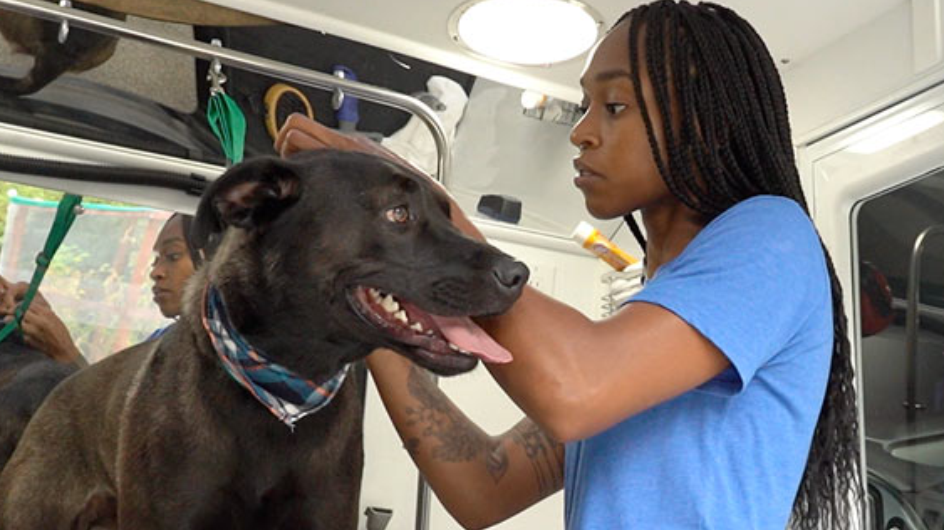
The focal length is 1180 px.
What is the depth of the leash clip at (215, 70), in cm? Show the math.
Edge pixels: (211, 39), (219, 93)
Actual size ≈ 11.3 cm
Apparent size = √((219 - 211)² + (93 - 39)²) = 55 px
Depth = focal length × actual size / apparent size = 1180 × 11.3 / 55 = 242.4 cm
